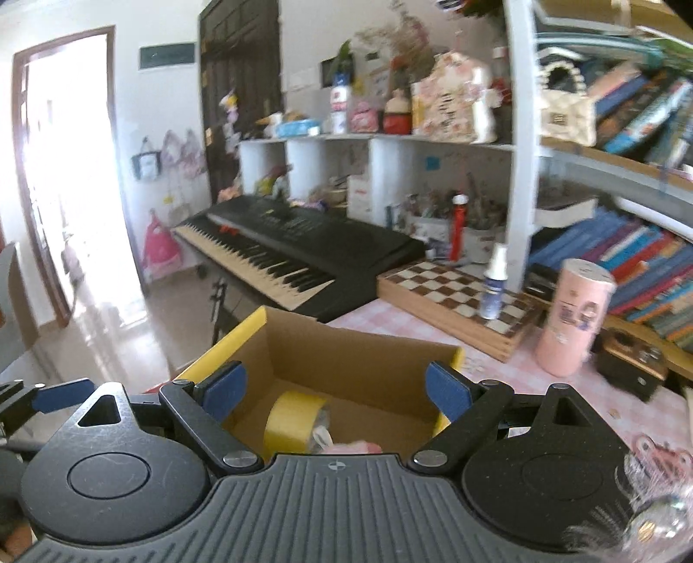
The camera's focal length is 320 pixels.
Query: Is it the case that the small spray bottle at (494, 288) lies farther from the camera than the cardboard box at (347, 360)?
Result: yes
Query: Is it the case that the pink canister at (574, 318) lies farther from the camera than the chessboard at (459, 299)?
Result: no
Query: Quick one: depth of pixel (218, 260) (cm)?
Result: 81.8
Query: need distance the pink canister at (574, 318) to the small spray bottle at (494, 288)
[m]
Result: 0.131
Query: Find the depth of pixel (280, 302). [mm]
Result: 609
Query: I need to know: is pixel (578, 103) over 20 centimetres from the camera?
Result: yes
